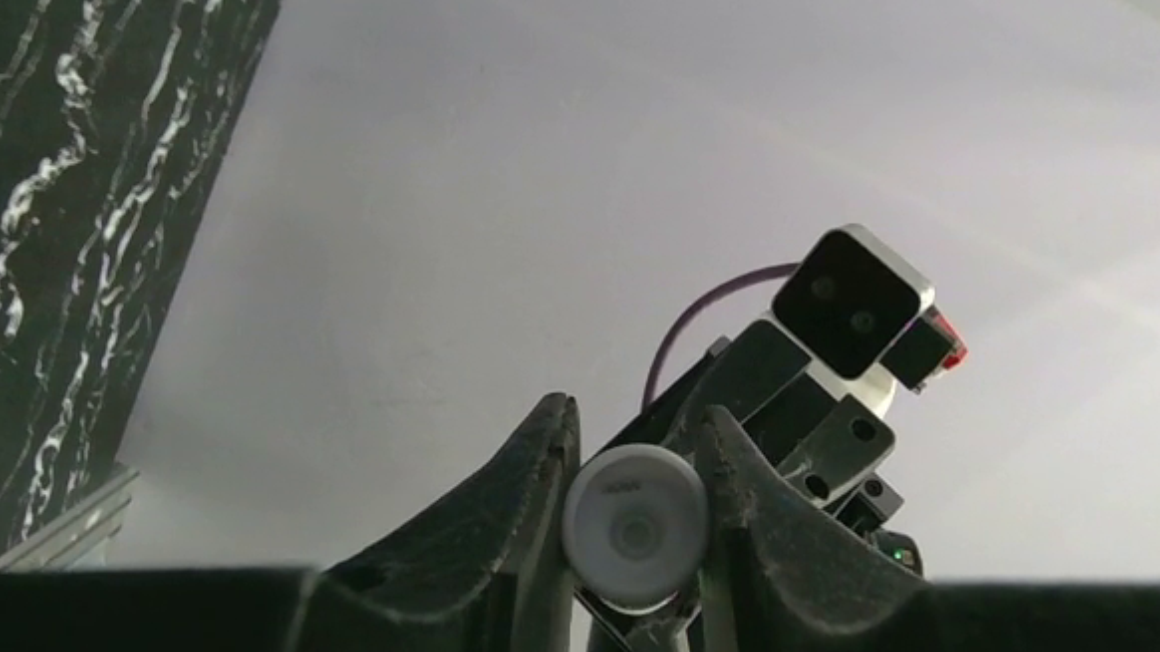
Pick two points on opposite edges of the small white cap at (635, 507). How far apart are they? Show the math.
Physical size ≈ 2.2 cm
Endpoints: (635, 445), (635, 611)
Size in pixels = 611 - 445 = 166 px
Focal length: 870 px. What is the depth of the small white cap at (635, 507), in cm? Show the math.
Depth = focal length · physical size / size in pixels = 870 · 2.2 / 166 = 11.5 cm
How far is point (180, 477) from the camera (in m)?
0.74
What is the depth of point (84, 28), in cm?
41.1
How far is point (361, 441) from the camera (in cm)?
75.0
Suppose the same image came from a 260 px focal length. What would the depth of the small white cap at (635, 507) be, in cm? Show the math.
Depth = focal length · physical size / size in pixels = 260 · 2.2 / 166 = 3.4 cm
